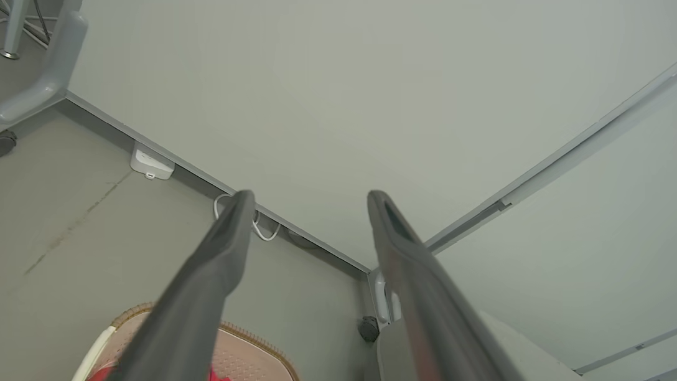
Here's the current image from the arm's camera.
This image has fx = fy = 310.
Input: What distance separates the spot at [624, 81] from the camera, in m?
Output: 0.640 m.
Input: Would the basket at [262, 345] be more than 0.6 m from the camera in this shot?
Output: No.
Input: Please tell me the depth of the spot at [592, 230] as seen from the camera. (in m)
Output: 0.903 m.
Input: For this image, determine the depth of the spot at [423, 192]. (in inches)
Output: 31.4 in.
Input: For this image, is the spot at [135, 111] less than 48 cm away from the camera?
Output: No.
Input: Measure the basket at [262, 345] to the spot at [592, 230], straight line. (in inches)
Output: 38.0 in.
